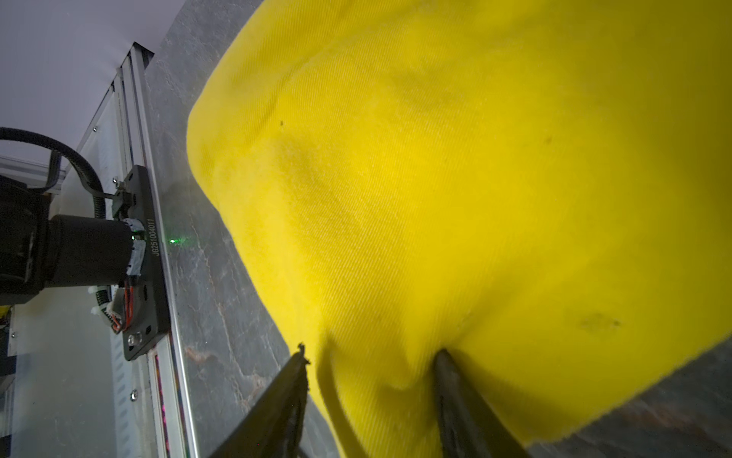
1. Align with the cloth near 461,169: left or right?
Right, I think.
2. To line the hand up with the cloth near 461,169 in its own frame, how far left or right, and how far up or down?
It's 1.3 in right and 2.5 in up.
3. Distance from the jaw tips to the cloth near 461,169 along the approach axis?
Roughly 1.2 in ahead of the tips.
